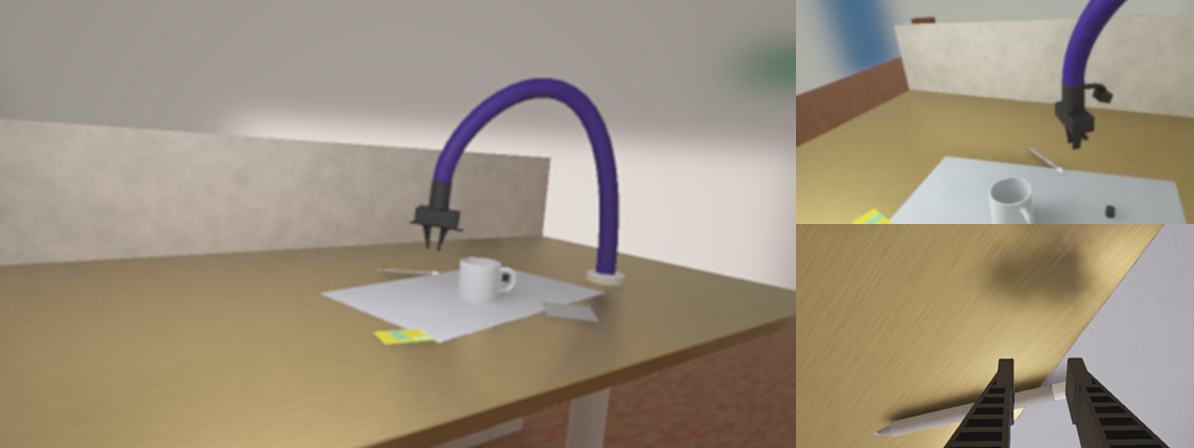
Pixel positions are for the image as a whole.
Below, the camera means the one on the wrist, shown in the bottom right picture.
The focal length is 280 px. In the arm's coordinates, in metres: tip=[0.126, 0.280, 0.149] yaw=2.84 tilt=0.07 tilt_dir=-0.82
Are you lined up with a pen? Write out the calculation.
Pen: pixel (962, 409)
Going straight down, the gripper lands at: (1038, 324)
Gap right in the image ≈ -0.050 m
Gap up in the image ≈ -0.059 m
Image right, in the arm's axes = (cos(yaw), sin(yaw)) = (cos(2.84), sin(2.84)) = (-0.955, 0.297)
Image up, in the arm's axes = (-sin(yaw), cos(yaw)) = (-0.297, -0.955)
Move = gap right * image right + gap up * image up = -0.050 * (-0.955, 0.297) + (-0.059) * (-0.297, -0.955) = (0.065, 0.041) m
Target = tip + move = (0.126, 0.280) + (0.065, 0.041) = (0.191, 0.321) m
Distance to move = sqrt(0.065^2 + 0.041^2) = 0.077 m
Lined up (within 0.02 m)? 0.077 >= 0.02, so no
